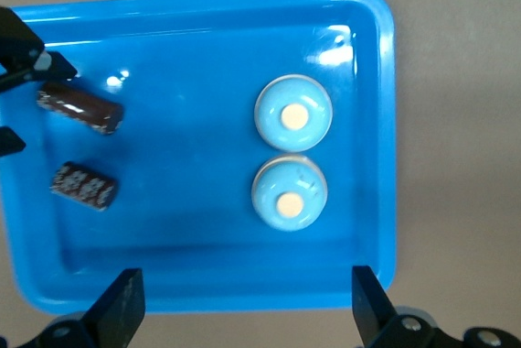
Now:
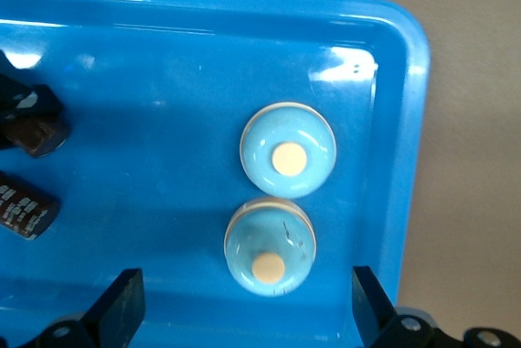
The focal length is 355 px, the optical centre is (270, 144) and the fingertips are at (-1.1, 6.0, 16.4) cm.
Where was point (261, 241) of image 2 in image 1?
[281, 186]
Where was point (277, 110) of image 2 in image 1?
[280, 82]
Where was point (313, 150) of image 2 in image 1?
[312, 109]
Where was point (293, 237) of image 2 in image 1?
[307, 179]
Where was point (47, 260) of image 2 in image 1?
[115, 227]
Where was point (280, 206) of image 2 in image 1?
[292, 159]
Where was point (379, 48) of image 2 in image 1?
[354, 22]
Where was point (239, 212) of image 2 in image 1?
[261, 169]
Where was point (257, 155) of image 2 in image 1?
[269, 119]
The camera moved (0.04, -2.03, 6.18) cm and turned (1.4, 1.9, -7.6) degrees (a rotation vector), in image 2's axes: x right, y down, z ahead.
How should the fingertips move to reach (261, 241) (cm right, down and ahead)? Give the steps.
Match in image 1: (281, 186)
Lens distortion: small
With the camera's turn undone = (281, 186) rotated by (-1.4, -1.9, 7.6) degrees = (263, 195)
Shift in y = 195 − 241 = -46 px
Pixels from centre = 195 − 144 = 51 px
Depth = (focal length × move down − pixels from centre × move ahead) / shift = (355 × (-2.03) − 51 × 6.18) / (-46) = (-720.65 − 315.18) / (-46) = -1035.83 / (-46) = 22.5 cm
Right of the camera = (x − centre x) × depth / focal length = (261 − 270) × 22.5 / 355 = -0.6 cm
Down from the camera = (y − centre y) × depth / focal length = (241 − 144) × 22.5 / 355 = 6.1 cm
From the fingertips = (right, down, depth) − fingertips = (-0.6, 6.1, 22.5) − (-1.1, 6.0, 16.4) = (0.5, 0.1, 6.1) cm
Between the fingers? no
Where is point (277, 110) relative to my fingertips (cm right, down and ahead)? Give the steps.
Match in image 1: (280, 82)
Lens distortion: small
With the camera's turn undone = (280, 82) rotated by (-1.4, -1.9, 7.6) degrees = (276, 92)
Shift in y = 92 − 110 = -18 px
Pixels from centre = 92 − 144 = -52 px
Depth = (focal length × move down − pixels from centre × move ahead) / shift = (355 × (-2.03) − (-52) × 6.18) / (-18) = (-720.65 − (-321.36)) / (-18) = -399.29 / (-18) = 22.2 cm
Right of the camera = (x − centre x) × depth / focal length = (277 − 270) × 22.2 / 355 = 0.4 cm
Down from the camera = (y − centre y) × depth / focal length = (110 − 144) × 22.2 / 355 = -2.1 cm
From the fingertips = (right, down, depth) − fingertips = (0.4, -2.1, 22.2) − (-1.1, 6.0, 16.4) = (1.5, -8.1, 5.8) cm
Between the fingers? no
